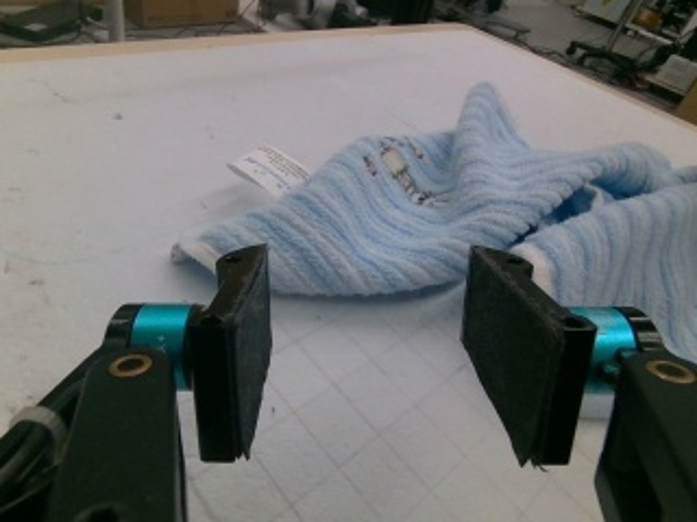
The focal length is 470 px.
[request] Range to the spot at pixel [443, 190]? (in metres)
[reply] 0.262m
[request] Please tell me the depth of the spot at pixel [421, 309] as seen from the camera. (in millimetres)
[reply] 216mm
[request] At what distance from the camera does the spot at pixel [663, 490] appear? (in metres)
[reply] 0.057m
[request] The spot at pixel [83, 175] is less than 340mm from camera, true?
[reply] Yes
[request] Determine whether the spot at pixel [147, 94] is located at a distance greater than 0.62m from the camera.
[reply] No
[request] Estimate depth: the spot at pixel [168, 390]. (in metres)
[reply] 0.061m
